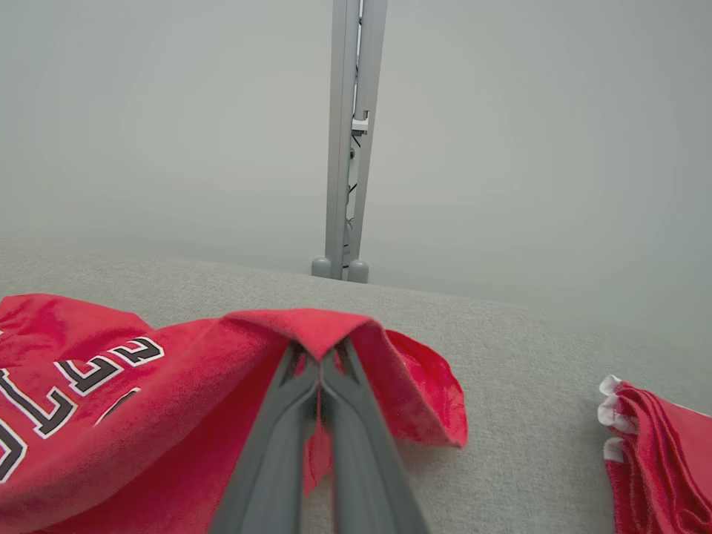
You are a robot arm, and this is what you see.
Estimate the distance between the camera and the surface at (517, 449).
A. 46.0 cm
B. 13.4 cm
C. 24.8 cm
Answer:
C.
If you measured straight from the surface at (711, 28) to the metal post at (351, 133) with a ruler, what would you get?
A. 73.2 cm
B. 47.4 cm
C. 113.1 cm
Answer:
B.
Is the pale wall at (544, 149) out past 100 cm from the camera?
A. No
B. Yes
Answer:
A.
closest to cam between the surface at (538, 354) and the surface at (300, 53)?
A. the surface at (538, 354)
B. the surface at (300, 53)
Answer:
A.
